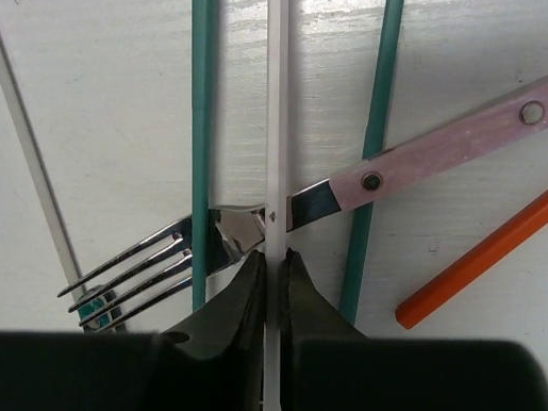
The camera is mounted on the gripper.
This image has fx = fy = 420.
Q: What depth would a depth sensor at the camera report for the orange chopstick near 520,229? Tell me briefly.
A: Maybe 12.6 cm.
Q: Measure the surface at 541,180 to the orange chopstick near 520,229, straight line. Tell me briefly.
A: About 1.6 cm.
Q: Which is nearer to us in this shot, the pink-handled fork near 465,142 or the surface at 276,253? Tell me briefly.
A: The pink-handled fork near 465,142, by the look of it.
Q: Give me the depth of the thin white chopstick near 277,82. Answer in a sentence.
A: It's roughly 13.0 cm from the lens.
Q: When you look at this picture and think about how far things are from the camera, which would you say is nearer, the surface at 35,322 or the surface at 182,51? Answer in a sentence.
A: It looks like the surface at 182,51 is nearer.
Q: Which would the camera see as farther away: the surface at 143,296 or the surface at 338,82? Answer in a sentence.
A: The surface at 143,296 lies farther out.
Q: Check whether the distance from the camera to the surface at 318,55 exceeds 8 cm.
A: yes
Q: How far from the camera would you say the surface at 541,180 is? Tell me briefly.
A: Depth: 12.3 cm.
